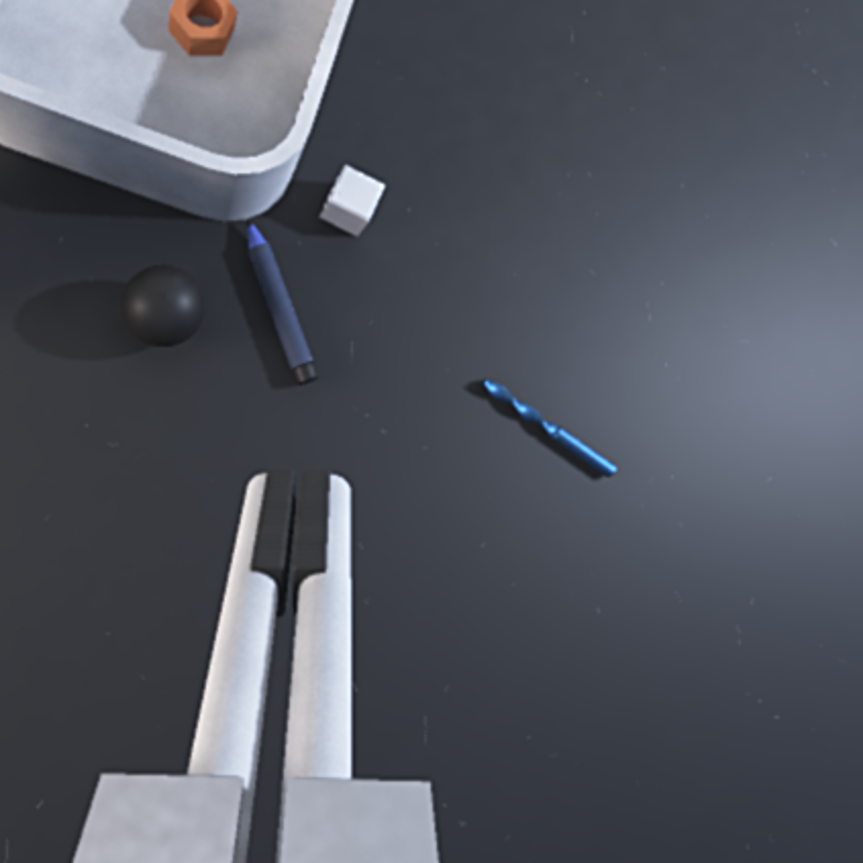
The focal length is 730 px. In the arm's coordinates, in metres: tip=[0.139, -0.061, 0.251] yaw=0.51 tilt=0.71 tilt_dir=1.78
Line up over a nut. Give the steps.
Nut: at (209, 9)
Going straight down, the gripper lands at: (223, 504)
Offset right in the image: about -0.024 m
Offset up in the image: about 0.269 m
Image right, in the arm's axes = (cos(yaw), sin(yaw)) = (cos(0.51), sin(0.51)) = (0.873, 0.488)
Image up, in the arm's axes = (-sin(yaw), cos(yaw)) = (-0.488, 0.873)
Move = offset right * image right + offset up * image up = -0.024 * (0.873, 0.488) + 0.269 * (-0.488, 0.873) = (-0.152, 0.223) m
Target = tip + move = (0.139, -0.061) + (-0.152, 0.223) = (-0.013, 0.162) m
Length of the move = sqrt((-0.152)^2 + 0.223^2) = 0.270 m
Already lined up (within 0.02 m)? 0.270 >= 0.02, so no
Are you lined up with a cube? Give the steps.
Cube: at (351, 200)
Going straight down, the gripper lands at: (223, 504)
Offset right in the image: about 0.057 m
Offset up in the image: about 0.157 m
Image right, in the arm's axes = (cos(yaw), sin(yaw)) = (cos(0.51), sin(0.51)) = (0.873, 0.488)
Image up, in the arm's axes = (-sin(yaw), cos(yaw)) = (-0.488, 0.873)
Move = offset right * image right + offset up * image up = 0.057 * (0.873, 0.488) + 0.157 * (-0.488, 0.873) = (-0.027, 0.165) m
Target = tip + move = (0.139, -0.061) + (-0.027, 0.165) = (0.112, 0.104) m
Length of the move = sqrt((-0.027)^2 + 0.165^2) = 0.167 m
Lined up (within 0.02 m)? 0.167 >= 0.02, so no
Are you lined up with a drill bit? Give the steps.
Drill bit: at (551, 429)
Going straight down, the gripper lands at: (223, 504)
Offset right in the image: about 0.177 m
Offset up in the image: about 0.044 m
Image right, in the arm's axes = (cos(yaw), sin(yaw)) = (cos(0.51), sin(0.51)) = (0.873, 0.488)
Image up, in the arm's axes = (-sin(yaw), cos(yaw)) = (-0.488, 0.873)
Move = offset right * image right + offset up * image up = 0.177 * (0.873, 0.488) + 0.044 * (-0.488, 0.873) = (0.133, 0.125) m
Target = tip + move = (0.139, -0.061) + (0.133, 0.125) = (0.272, 0.064) m
Length of the move = sqrt(0.133^2 + 0.125^2) = 0.183 m
Lined up (within 0.02 m)? 0.183 >= 0.02, so no
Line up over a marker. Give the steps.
Marker: at (280, 309)
Going straight down, the gripper lands at: (223, 504)
Offset right in the image: about 0.023 m
Offset up in the image: about 0.098 m
Image right, in the arm's axes = (cos(yaw), sin(yaw)) = (cos(0.51), sin(0.51)) = (0.873, 0.488)
Image up, in the arm's axes = (-sin(yaw), cos(yaw)) = (-0.488, 0.873)
Move = offset right * image right + offset up * image up = 0.023 * (0.873, 0.488) + 0.098 * (-0.488, 0.873) = (-0.028, 0.097) m
Target = tip + move = (0.139, -0.061) + (-0.028, 0.097) = (0.111, 0.036) m
Length of the move = sqrt((-0.028)^2 + 0.097^2) = 0.101 m
Already lined up (within 0.02 m)? 0.101 >= 0.02, so no
